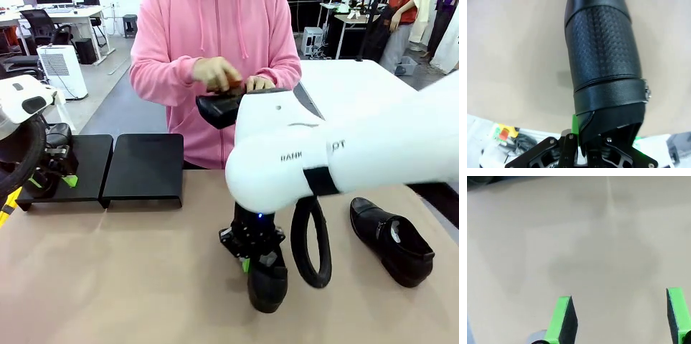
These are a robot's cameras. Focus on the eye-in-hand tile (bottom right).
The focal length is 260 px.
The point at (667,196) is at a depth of 34.6 centimeters.
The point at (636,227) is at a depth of 35.9 centimeters.
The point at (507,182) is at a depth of 37.5 centimeters.
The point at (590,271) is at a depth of 37.7 centimeters.
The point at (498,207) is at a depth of 38.2 centimeters.
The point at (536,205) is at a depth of 37.4 centimeters.
